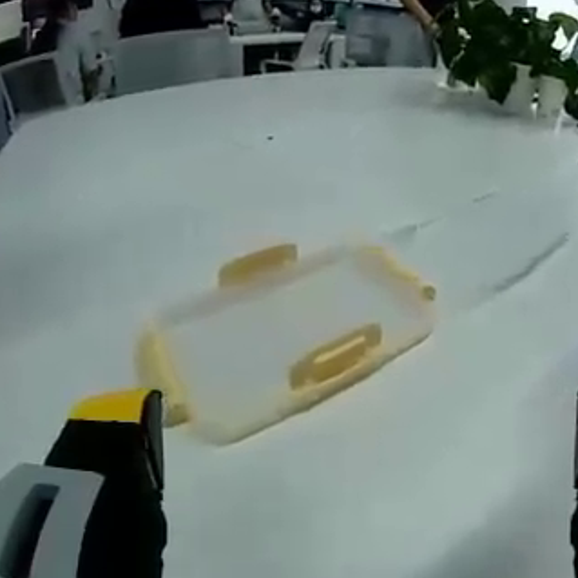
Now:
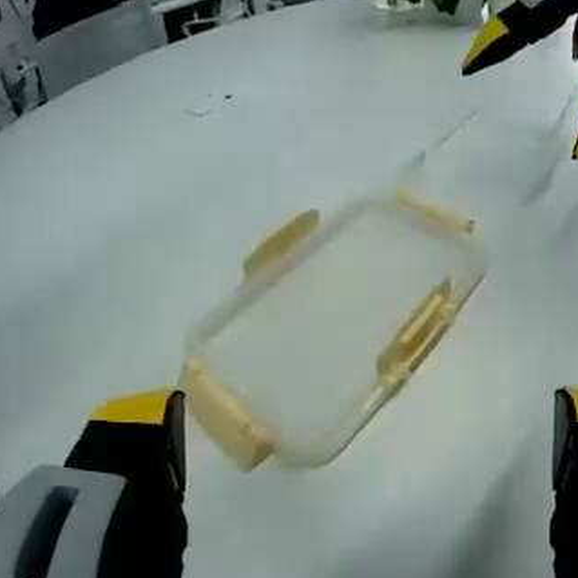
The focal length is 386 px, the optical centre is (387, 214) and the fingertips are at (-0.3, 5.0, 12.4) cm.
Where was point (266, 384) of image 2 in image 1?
[201, 371]
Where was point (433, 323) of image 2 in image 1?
[354, 358]
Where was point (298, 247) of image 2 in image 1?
[273, 275]
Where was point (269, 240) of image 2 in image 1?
[246, 257]
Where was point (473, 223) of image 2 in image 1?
[434, 291]
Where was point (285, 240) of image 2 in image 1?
[260, 263]
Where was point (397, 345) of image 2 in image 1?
[310, 363]
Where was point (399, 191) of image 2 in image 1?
[378, 248]
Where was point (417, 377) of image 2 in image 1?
[331, 402]
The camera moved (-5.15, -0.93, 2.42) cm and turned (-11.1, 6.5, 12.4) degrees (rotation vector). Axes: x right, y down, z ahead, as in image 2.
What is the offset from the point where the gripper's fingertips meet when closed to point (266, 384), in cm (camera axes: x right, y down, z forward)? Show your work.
Match in image 1: (201, 371)
Lens distortion: too large to triangulate
Depth by eye ≈ 17.8 cm
Right of the camera ≈ -6.2 cm
Down from the camera ≈ 8.7 cm
From the fingertips = (right, down, depth) - fingertips = (-6.2, 8.7, 17.8) - (-0.3, 5.0, 12.4) = (-5.9, 3.7, 5.4) cm
Between the fingers? no
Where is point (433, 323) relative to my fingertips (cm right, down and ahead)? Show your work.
Match in image 1: (354, 358)
Lens distortion: small
With the camera's turn undone = (354, 358) rotated by (11.1, -6.5, -12.4) degrees = (335, 287)
Parallax in x = 335 - 433 = -98 px
Pixels from centre = 335 - 387 = -52 px
Depth = (focal length · move right - pixels from centre · move ahead) / parallax = (386 · (-5.15) - (-52) · 2.42) / (-98) = (-1987.9 - (-125.84)) / (-98) = -1862.06 / (-98) = 19.0 cm
Right of the camera ≈ 2.3 cm
Down from the camera ≈ 5.6 cm
From the fingertips = (right, down, depth) - fingertips = (2.3, 5.6, 19.0) - (-0.3, 5.0, 12.4) = (2.6, 0.6, 6.6) cm
Between the fingers? no
